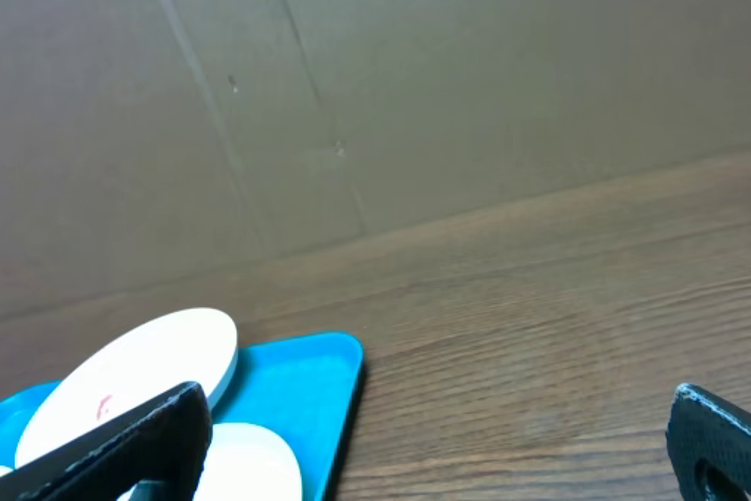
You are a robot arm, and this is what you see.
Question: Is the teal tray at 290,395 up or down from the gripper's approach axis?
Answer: down

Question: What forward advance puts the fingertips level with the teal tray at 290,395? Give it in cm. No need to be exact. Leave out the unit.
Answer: 23

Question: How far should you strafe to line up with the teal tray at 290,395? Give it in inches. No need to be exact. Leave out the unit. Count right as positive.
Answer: -5

